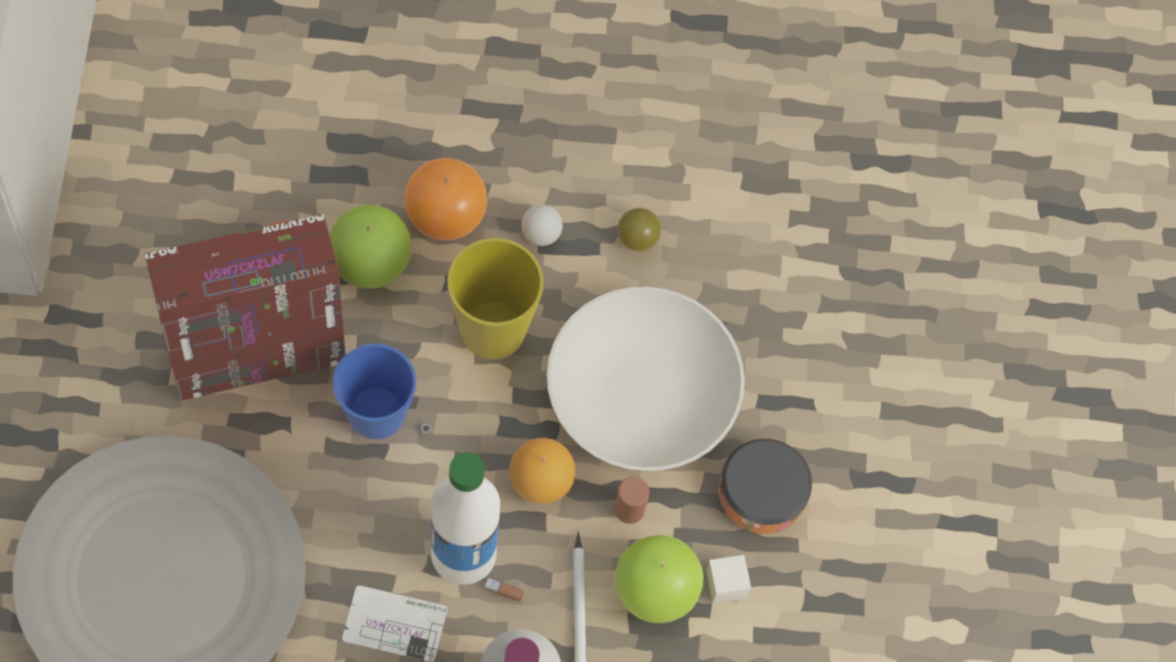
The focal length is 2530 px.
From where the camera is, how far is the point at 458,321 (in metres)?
2.37

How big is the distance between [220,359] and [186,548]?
0.579ft

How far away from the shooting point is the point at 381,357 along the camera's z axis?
2.34 meters

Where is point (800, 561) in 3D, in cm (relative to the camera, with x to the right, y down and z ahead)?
(19.8, 21.4, 235.4)

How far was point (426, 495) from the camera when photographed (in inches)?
92.85

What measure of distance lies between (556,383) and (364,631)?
29.2 cm

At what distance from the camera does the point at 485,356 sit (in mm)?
2408

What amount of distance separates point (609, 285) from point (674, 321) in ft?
0.26

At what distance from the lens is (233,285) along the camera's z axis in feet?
7.21

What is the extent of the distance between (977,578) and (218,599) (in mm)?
700

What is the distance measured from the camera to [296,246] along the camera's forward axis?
221.5 cm

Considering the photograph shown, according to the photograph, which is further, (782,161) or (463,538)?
(782,161)

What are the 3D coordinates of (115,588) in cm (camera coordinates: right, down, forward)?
(-42.9, 23.4, 230.3)

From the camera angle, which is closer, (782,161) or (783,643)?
(783,643)

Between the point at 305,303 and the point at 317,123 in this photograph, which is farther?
the point at 317,123

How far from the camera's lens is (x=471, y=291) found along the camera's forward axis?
7.879 ft

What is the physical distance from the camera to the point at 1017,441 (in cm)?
241.3
